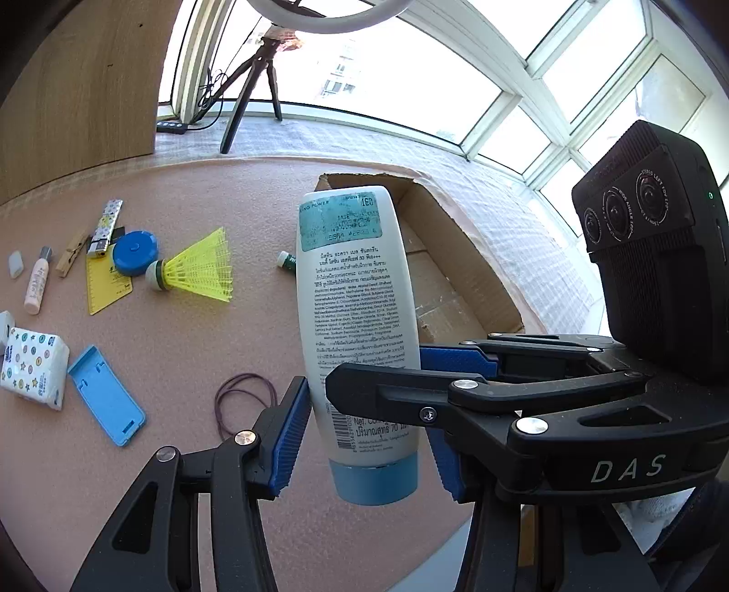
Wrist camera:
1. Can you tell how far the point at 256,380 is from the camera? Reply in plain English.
Measured from the camera, the point at 256,380 is 0.20 m away.
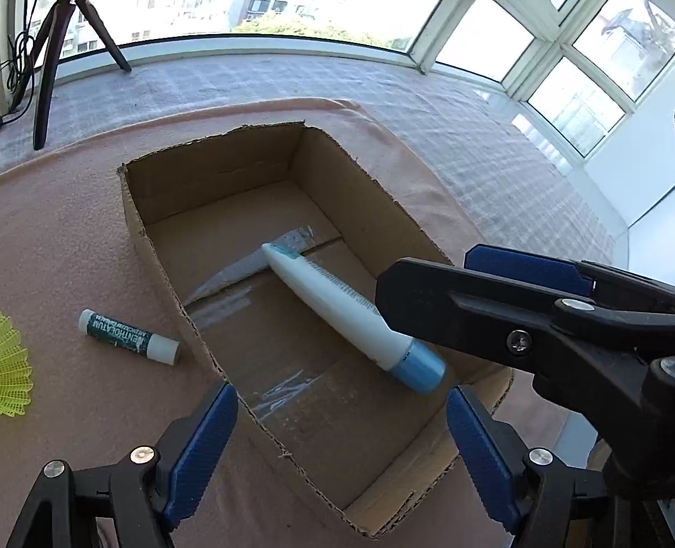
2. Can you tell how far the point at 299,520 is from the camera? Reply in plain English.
Measured from the camera, the point at 299,520 is 0.16 m away.
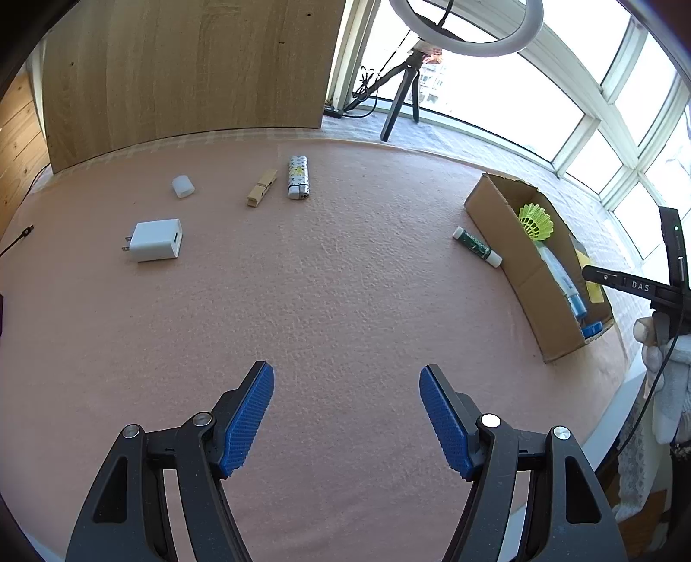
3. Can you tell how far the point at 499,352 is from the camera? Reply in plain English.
Measured from the camera, the point at 499,352 is 0.24 m away.
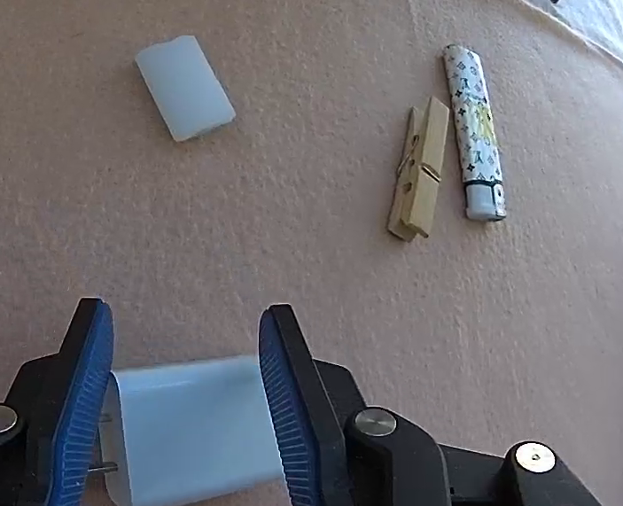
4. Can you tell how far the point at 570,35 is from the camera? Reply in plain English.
Measured from the camera, the point at 570,35 is 0.35 m away.
